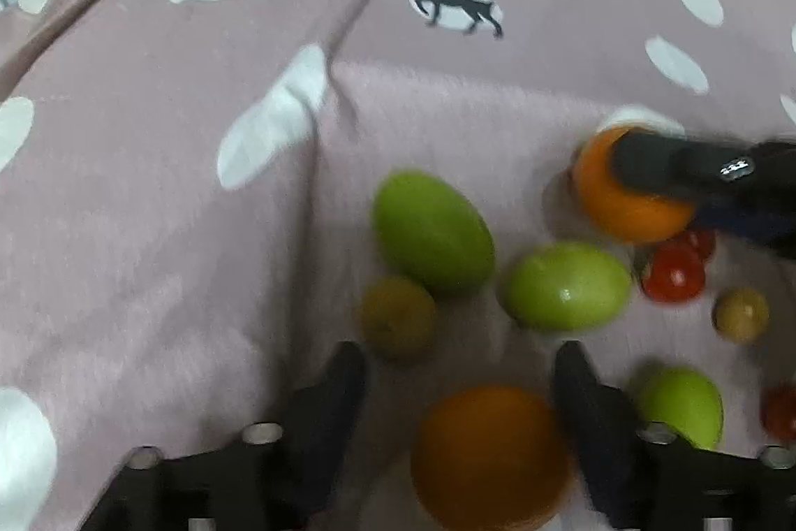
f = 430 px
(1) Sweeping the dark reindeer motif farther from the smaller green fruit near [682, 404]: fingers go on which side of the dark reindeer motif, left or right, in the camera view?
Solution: Right
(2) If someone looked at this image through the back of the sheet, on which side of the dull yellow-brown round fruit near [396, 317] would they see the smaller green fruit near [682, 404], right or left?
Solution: Left
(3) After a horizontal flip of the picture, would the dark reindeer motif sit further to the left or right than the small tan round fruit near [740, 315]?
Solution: Right
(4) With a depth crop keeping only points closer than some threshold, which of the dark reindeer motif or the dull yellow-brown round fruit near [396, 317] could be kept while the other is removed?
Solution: The dull yellow-brown round fruit
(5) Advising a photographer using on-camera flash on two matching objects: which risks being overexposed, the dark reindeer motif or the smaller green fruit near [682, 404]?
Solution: The smaller green fruit
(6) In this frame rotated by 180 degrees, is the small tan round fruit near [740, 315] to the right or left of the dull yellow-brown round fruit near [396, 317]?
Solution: Left
